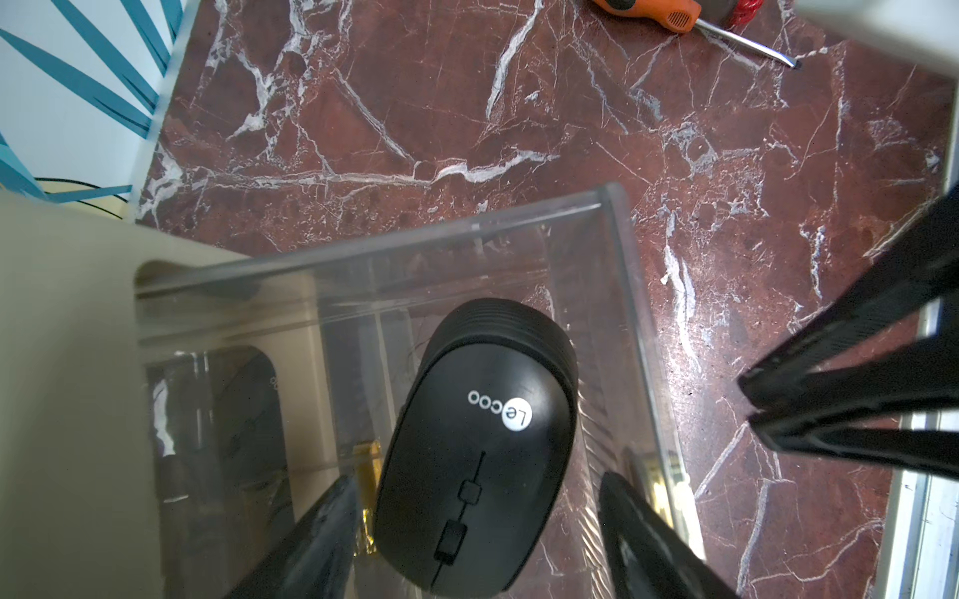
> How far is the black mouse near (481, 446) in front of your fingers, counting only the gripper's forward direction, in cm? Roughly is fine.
1
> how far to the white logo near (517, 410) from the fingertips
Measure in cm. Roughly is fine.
2
